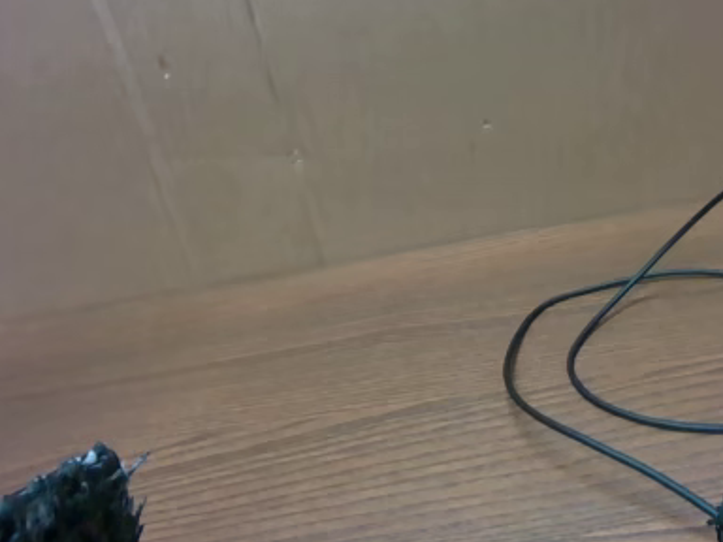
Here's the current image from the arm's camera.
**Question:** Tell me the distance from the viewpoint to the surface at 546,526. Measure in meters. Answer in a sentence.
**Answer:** The range from the camera to the surface at 546,526 is 0.299 m.

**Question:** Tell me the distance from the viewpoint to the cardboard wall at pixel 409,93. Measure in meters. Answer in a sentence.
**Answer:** The image puts the cardboard wall at pixel 409,93 at a depth of 0.581 m.

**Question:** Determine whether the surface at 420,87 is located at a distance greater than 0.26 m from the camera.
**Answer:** yes

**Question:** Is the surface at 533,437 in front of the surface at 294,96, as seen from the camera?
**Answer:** yes

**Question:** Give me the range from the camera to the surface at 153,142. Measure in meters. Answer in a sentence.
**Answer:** The estimated depth of the surface at 153,142 from the camera is 0.641 m.

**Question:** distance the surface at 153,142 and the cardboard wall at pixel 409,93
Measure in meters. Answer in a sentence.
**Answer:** Going straight from the surface at 153,142 to the cardboard wall at pixel 409,93 covers 0.263 m.

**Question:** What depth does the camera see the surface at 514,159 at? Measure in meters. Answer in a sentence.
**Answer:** The range from the camera to the surface at 514,159 is 0.592 m.

